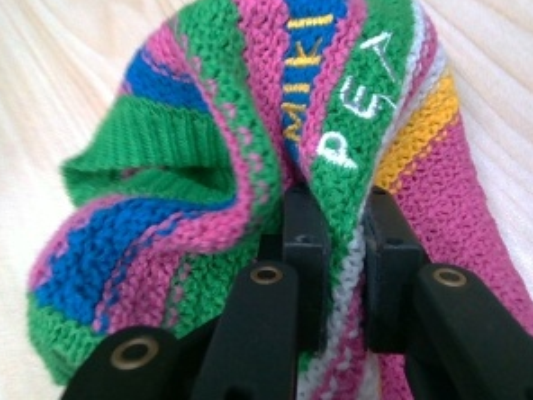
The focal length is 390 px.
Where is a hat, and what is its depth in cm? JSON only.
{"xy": [285, 90], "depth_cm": 9.3}
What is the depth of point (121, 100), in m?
0.11
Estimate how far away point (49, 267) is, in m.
0.09
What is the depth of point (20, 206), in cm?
15.2
